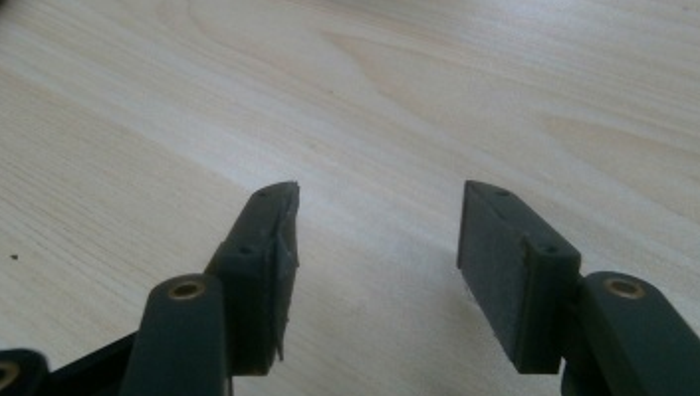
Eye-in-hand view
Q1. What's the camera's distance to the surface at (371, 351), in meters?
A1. It's about 0.122 meters away.

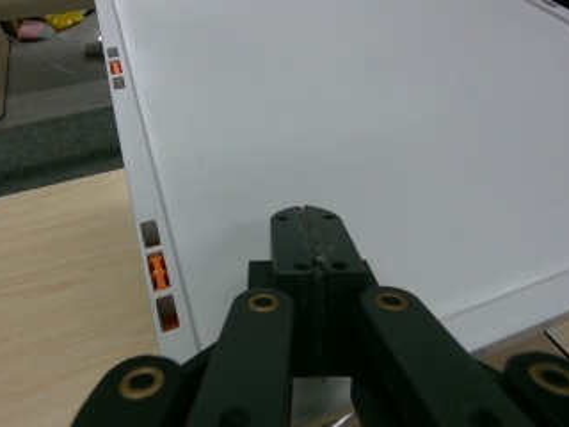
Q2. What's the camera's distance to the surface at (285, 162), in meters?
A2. It's about 0.128 meters away.

